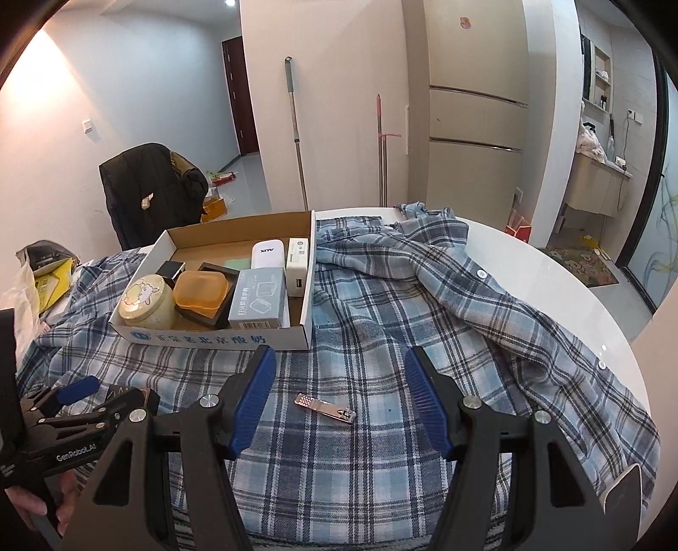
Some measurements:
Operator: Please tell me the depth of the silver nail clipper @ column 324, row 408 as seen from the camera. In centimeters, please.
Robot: 18.8 cm
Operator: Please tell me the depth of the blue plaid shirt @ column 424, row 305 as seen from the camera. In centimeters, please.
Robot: 25.9 cm
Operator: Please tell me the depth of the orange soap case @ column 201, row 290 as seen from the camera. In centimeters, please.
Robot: 24.5 cm
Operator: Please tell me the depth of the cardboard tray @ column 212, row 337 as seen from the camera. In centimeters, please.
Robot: 21.5 cm
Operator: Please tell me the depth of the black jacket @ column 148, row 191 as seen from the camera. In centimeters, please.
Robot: 110.2 cm
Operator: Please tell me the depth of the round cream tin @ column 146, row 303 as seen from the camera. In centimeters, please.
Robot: 22.1 cm
